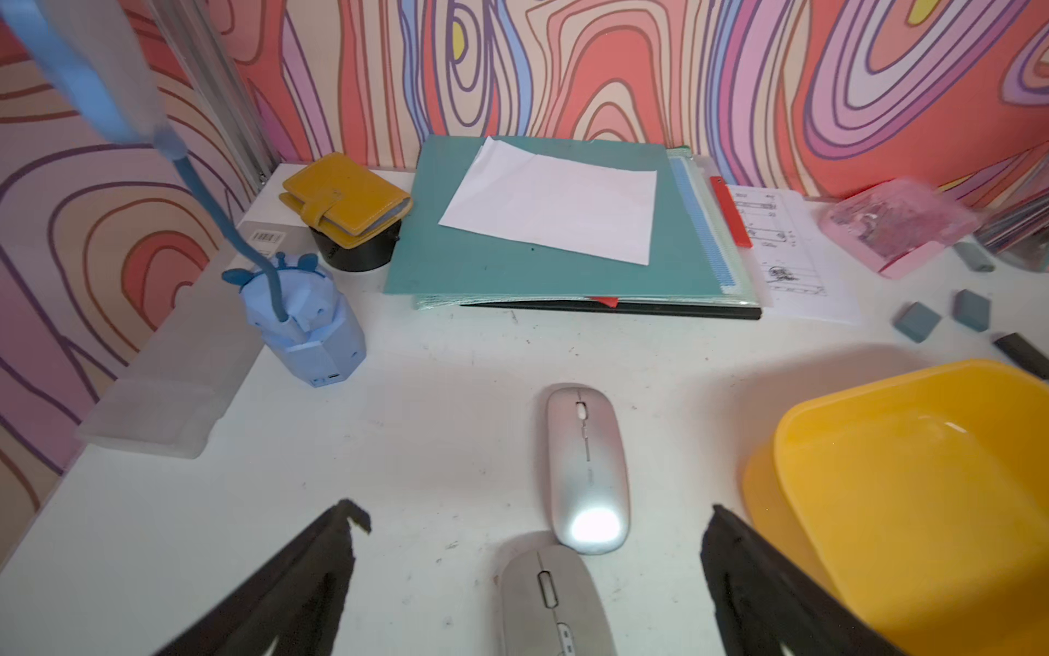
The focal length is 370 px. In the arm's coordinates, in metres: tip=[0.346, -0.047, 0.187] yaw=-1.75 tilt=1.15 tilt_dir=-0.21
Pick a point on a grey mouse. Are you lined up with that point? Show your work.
Grey mouse: at (548, 601)
Where the gripper would land if lowered straight down: (510, 589)
Error right in the image ≈ 0.021 m
Error up in the image ≈ -0.006 m
Image right, in the arm's axes = (cos(yaw), sin(yaw)) = (cos(-1.75), sin(-1.75)) = (-0.178, -0.984)
Image up, in the arm's axes = (-sin(yaw), cos(yaw)) = (0.984, -0.178)
Move = error right * image right + error up * image up = 0.021 * (-0.178, -0.984) + (-0.006) * (0.984, -0.178) = (-0.010, -0.020) m
Goal = tip + move = (0.346, -0.047) + (-0.010, -0.020) = (0.336, -0.067) m
Distance to move = sqrt((-0.010)^2 + (-0.020)^2) = 0.022 m
Lined up (within 0.02 m)? 0.022 >= 0.02, so no
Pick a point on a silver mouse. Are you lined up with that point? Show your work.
Silver mouse: at (588, 467)
Where the gripper would land if lowered straight down: (510, 589)
Error right in the image ≈ 0.053 m
Error up in the image ≈ 0.067 m
Image right, in the arm's axes = (cos(yaw), sin(yaw)) = (cos(-1.75), sin(-1.75)) = (-0.178, -0.984)
Image up, in the arm's axes = (-sin(yaw), cos(yaw)) = (0.984, -0.178)
Move = error right * image right + error up * image up = 0.053 * (-0.178, -0.984) + 0.067 * (0.984, -0.178) = (0.056, -0.064) m
Goal = tip + move = (0.346, -0.047) + (0.056, -0.064) = (0.402, -0.111) m
Distance to move = sqrt(0.056^2 + (-0.064)^2) = 0.085 m
Lined up (within 0.02 m)? 0.085 >= 0.02, so no
